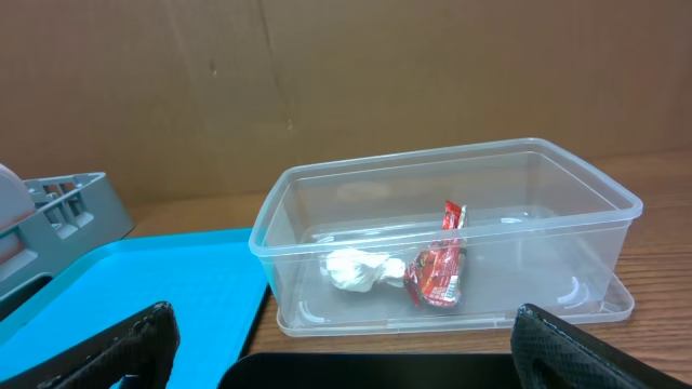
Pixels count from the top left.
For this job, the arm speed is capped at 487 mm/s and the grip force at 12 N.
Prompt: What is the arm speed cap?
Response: The arm speed is capped at 487 mm/s.

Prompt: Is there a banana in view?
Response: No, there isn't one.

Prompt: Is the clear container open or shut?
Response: The clear container is open.

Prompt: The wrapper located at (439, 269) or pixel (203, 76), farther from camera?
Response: pixel (203, 76)

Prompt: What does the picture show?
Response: A clear plastic container holding a red packet and a crumpled white item sits on a wooden surface, with a blue tray and a grey slatted rack to its left and black gripper fingers in front.

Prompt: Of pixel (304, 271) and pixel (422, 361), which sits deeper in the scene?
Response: pixel (304, 271)

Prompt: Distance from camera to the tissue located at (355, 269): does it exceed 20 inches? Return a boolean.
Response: false

